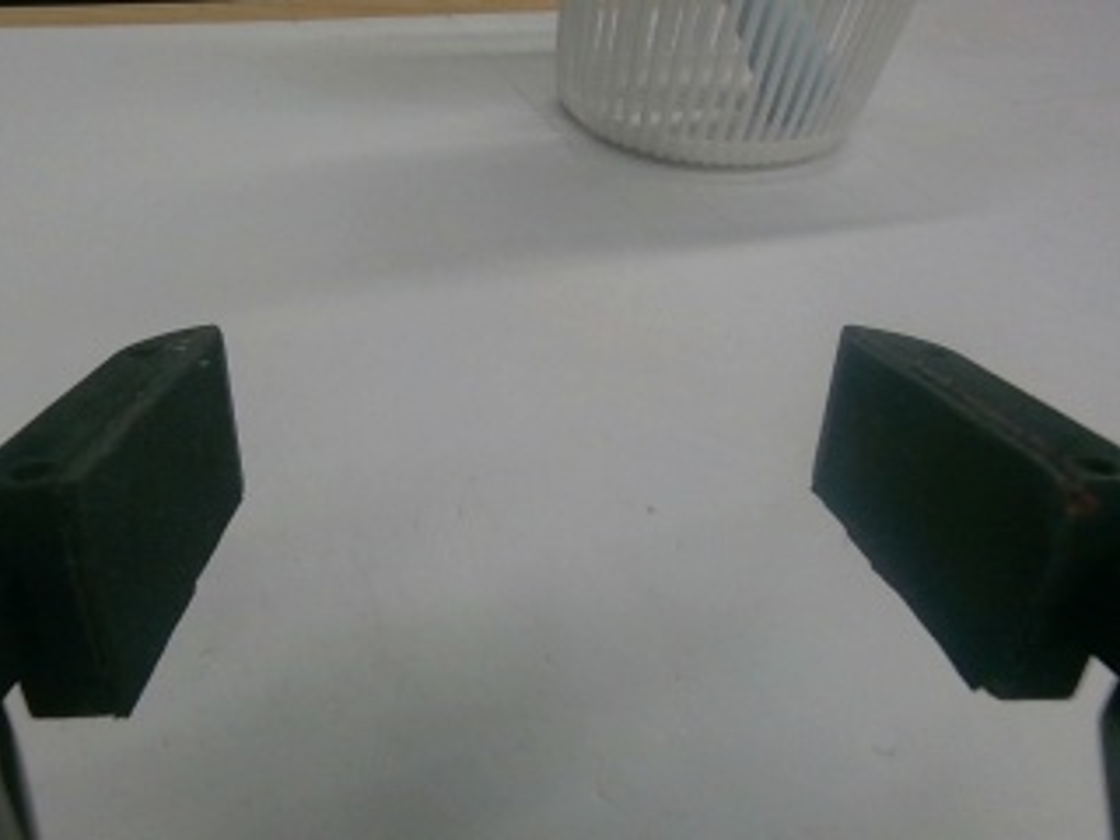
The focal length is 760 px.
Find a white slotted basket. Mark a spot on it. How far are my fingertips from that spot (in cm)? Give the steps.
Where the fingertips would meet: pixel (527, 387), depth ≈ 10.8 cm
White slotted basket: pixel (719, 82), depth ≈ 26.4 cm
Ahead = object depth − fingertip depth = 26.4 − 10.8 = 15.6 cm
Right of the fingertips ≈ 7.4 cm
Down from the fingertips ≈ -11.4 cm
Distance = √(ahead² + right² + down²) = √(15.6² + 7.4² + (-11.4)²) = 20.7 cm
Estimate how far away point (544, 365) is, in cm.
19.8
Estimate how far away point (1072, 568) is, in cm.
7.0
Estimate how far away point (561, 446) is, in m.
0.178
